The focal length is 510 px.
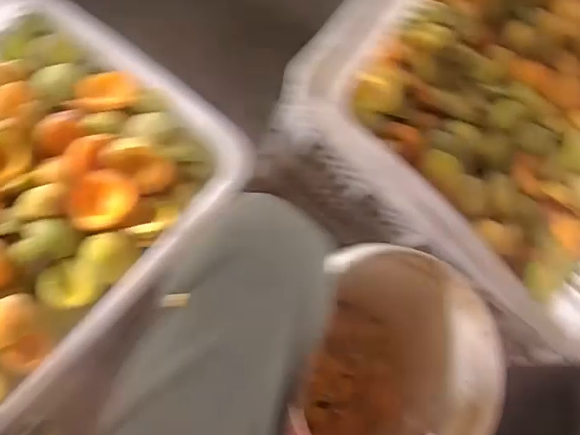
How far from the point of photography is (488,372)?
1.723 feet

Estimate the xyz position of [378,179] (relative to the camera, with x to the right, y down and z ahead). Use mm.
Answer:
(96, -43, 545)

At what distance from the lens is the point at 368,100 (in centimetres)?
52.3

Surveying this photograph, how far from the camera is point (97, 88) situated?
49.2 cm

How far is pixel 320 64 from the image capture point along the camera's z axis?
0.554 meters

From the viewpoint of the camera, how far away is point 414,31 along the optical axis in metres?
0.519

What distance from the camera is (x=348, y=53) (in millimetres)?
538

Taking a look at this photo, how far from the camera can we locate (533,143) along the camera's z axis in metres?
0.510

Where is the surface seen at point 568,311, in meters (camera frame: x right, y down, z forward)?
(0.309, 0.077, 0.491)

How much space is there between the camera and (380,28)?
20.69 inches

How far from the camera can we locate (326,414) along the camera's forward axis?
702mm
